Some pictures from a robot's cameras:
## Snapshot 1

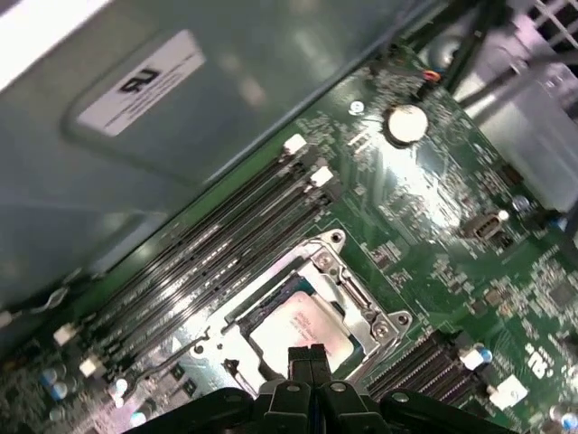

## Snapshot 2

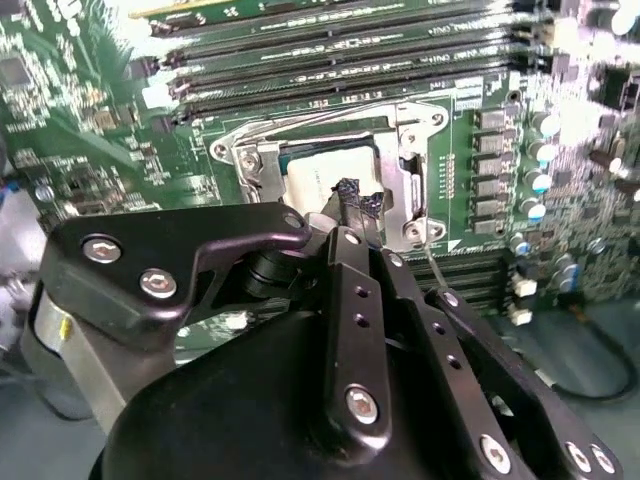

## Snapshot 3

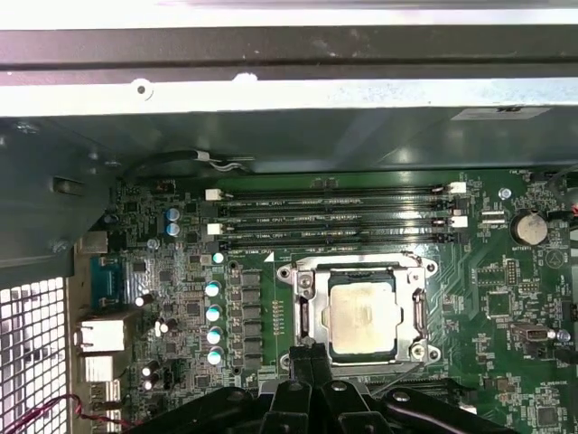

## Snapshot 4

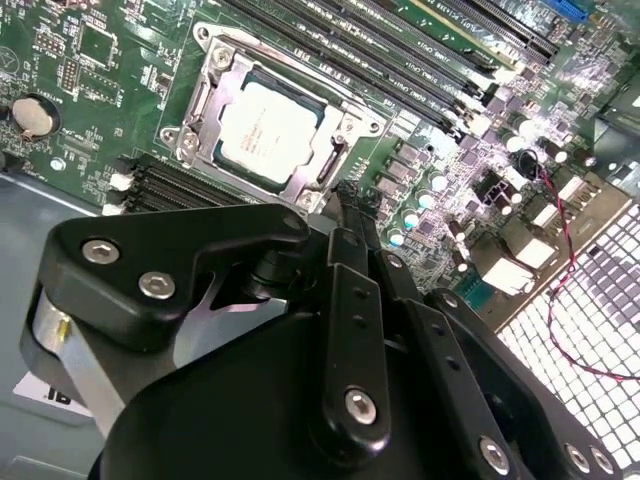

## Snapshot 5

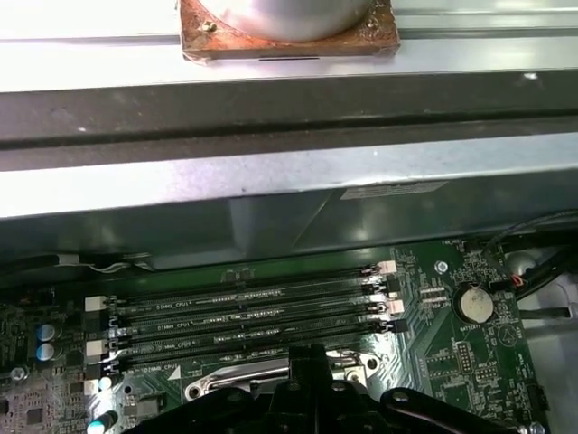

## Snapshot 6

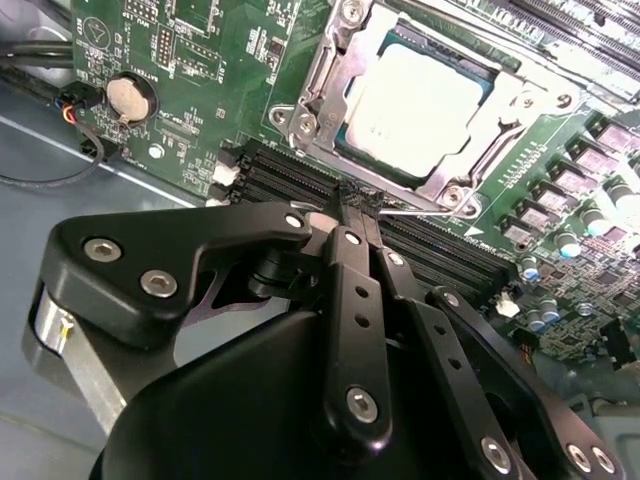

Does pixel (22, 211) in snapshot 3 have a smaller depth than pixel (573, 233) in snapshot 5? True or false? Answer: True.
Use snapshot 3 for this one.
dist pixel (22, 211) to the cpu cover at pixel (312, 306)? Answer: Approx. 15.5 centimeters.
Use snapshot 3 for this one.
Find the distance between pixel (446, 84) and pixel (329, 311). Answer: Approx. 16.5 centimeters.
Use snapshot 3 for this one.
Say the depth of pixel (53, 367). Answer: Approx. 17.6 centimeters.
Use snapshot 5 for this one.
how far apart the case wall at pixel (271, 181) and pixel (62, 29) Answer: Approx. 26.9 centimeters.
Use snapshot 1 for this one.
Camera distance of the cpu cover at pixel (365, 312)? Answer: Approx. 18.7 centimeters.
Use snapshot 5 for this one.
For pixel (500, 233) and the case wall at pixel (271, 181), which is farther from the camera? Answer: Pixel (500, 233).
